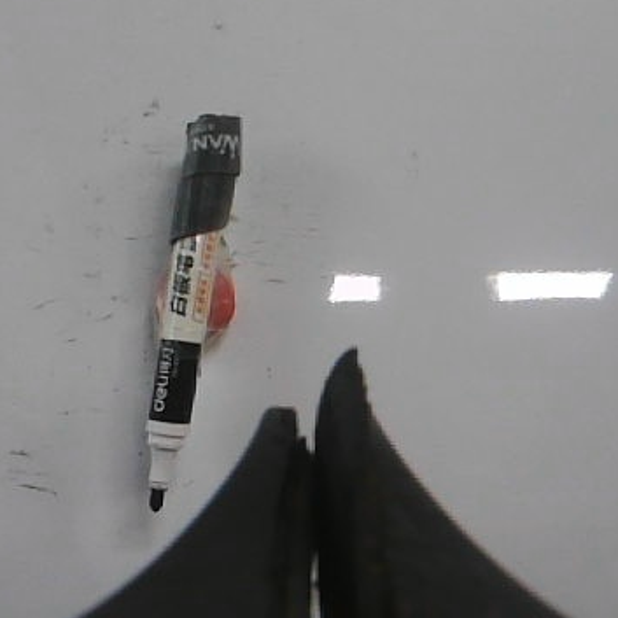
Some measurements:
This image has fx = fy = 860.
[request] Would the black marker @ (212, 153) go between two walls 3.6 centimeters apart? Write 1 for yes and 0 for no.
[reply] 1
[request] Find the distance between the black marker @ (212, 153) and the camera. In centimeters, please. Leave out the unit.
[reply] 29.9
